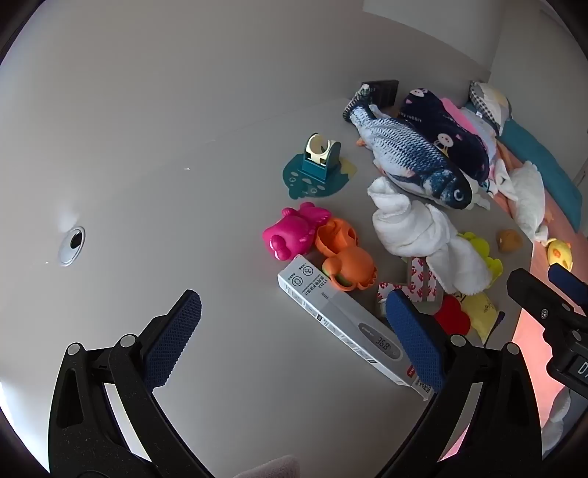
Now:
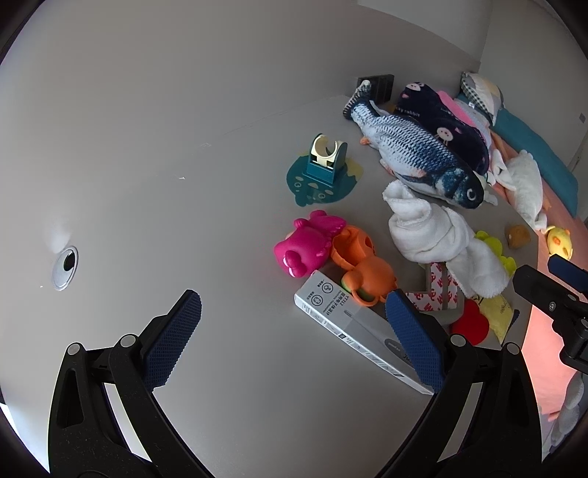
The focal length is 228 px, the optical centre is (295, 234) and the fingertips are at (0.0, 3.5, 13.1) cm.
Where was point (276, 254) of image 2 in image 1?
[264, 238]
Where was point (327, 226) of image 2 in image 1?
[313, 216]
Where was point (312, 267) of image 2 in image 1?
[296, 251]
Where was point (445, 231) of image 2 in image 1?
[426, 226]
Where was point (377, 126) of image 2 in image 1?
[372, 128]
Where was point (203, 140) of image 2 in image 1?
[207, 136]
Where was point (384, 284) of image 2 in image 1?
[363, 272]
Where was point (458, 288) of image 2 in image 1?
[437, 282]
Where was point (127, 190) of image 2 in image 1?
[132, 181]
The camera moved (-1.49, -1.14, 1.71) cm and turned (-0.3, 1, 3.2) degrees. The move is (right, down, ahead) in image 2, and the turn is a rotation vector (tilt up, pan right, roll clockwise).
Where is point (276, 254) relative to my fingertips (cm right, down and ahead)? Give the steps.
In image 1: (264, 238)
Lens distortion: small
With the camera's turn undone = (264, 238) rotated by (0.3, -1, -3.2) degrees = (260, 239)
Disparity in x = 260 − 276 = -16 px
Pixels from centre = 260 − 295 = -35 px
Depth = (focal length × move right − pixels from centre × move ahead) / disparity = (228 × (-1.49) − (-35) × 1.71) / (-16) = (-339.72 − (-59.85)) / (-16) = -279.87 / (-16) = 17.5 cm
Right of the camera = (x − centre x) × depth / focal length = (276 − 295) × 17.5 / 228 = -1.5 cm
Down from the camera = (y − centre y) × depth / focal length = (254 − 234) × 17.5 / 228 = 1.5 cm
From the fingertips = (right, down, depth) − fingertips = (-1.5, 1.5, 17.5) − (0.0, 3.5, 13.1) = (-1.5, -2.0, 4.4) cm
Between the fingers? no
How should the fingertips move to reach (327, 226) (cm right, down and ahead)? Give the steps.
In image 1: (313, 216)
Lens distortion: small
With the camera's turn undone = (313, 216) rotated by (0.3, -1, -3.2) degrees = (308, 214)
Disparity in x = 308 − 327 = -19 px
Pixels from centre = 308 − 295 = 13 px
Depth = (focal length × move right − pixels from centre × move ahead) / disparity = (228 × (-1.49) − 13 × 1.71) / (-19) = (-339.72 − 22.23) / (-19) = -361.95 / (-19) = 19.1 cm
Right of the camera = (x − centre x) × depth / focal length = (327 − 295) × 19.1 / 228 = 2.7 cm
Down from the camera = (y − centre y) × depth / focal length = (226 − 234) × 19.1 / 228 = -0.7 cm
From the fingertips = (right, down, depth) − fingertips = (2.7, -0.7, 19.1) − (0.0, 3.5, 13.1) = (2.7, -4.2, 6.0) cm
Between the fingers? no
